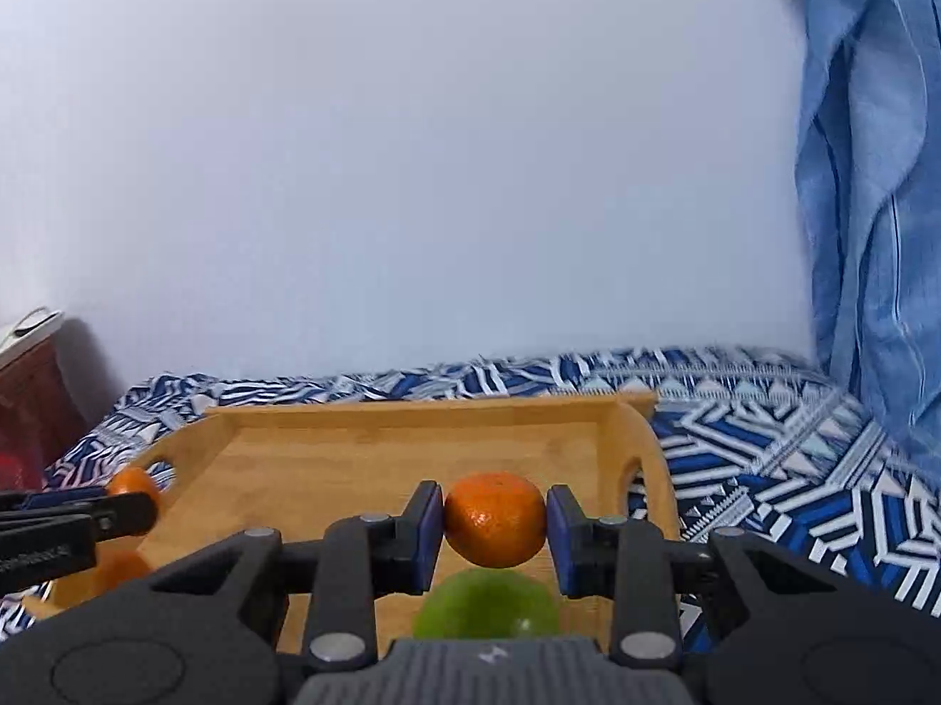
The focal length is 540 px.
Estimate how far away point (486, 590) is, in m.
0.175
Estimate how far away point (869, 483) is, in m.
0.284
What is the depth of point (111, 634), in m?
0.049
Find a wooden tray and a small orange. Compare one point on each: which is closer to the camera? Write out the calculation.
Wooden tray: pixel (293, 470), depth ≈ 35.7 cm
Small orange: pixel (495, 515), depth ≈ 13.4 cm
Comparison: 13.4 < 35.7
Answer: small orange
